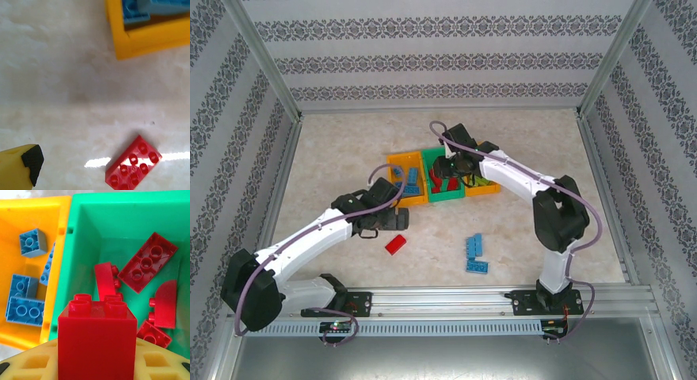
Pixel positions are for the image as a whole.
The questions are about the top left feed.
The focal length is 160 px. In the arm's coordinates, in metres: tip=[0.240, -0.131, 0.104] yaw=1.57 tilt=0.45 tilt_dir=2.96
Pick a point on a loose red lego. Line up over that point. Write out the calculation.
Loose red lego: pixel (133, 168)
Going straight down, the gripper lands at: (111, 123)
Offset right in the picture ~ 0.024 m
Offset up in the picture ~ -0.047 m
Picture right, in the arm's axes = (cos(yaw), sin(yaw)) = (cos(1.57), sin(1.57)) = (0.001, 1.000)
Picture up, in the arm's axes = (-sin(yaw), cos(yaw)) = (-1.000, 0.001)
Move = offset right * picture right + offset up * picture up = 0.024 * (0.001, 1.000) + (-0.047) * (-1.000, 0.001) = (0.047, 0.024) m
Target = tip + move = (0.240, -0.131) + (0.047, 0.024) = (0.287, -0.107) m
Length of the move = sqrt(0.047**2 + 0.024**2) = 0.053 m
Already lined up (within 0.02 m)? 0.053 >= 0.02, so no
